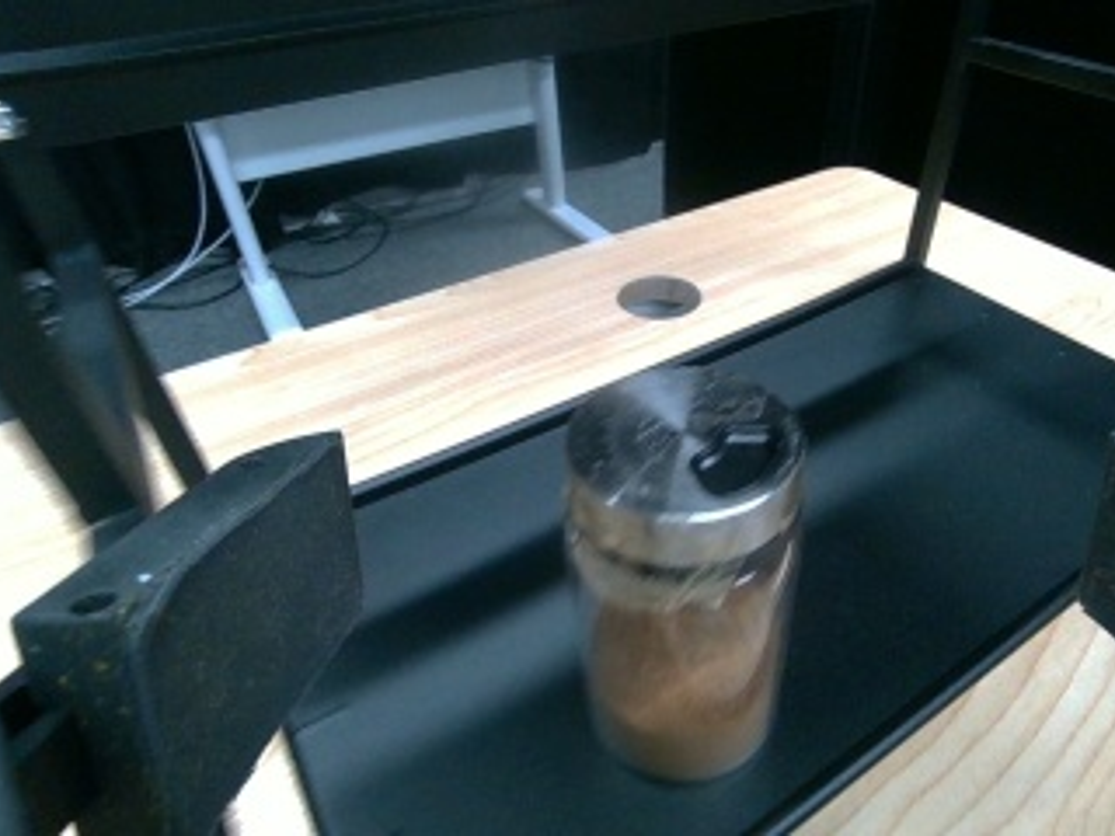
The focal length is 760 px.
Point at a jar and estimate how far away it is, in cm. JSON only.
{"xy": [684, 573], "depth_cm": 16.2}
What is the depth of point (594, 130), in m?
2.162
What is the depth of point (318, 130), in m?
1.703
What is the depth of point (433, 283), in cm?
179.5
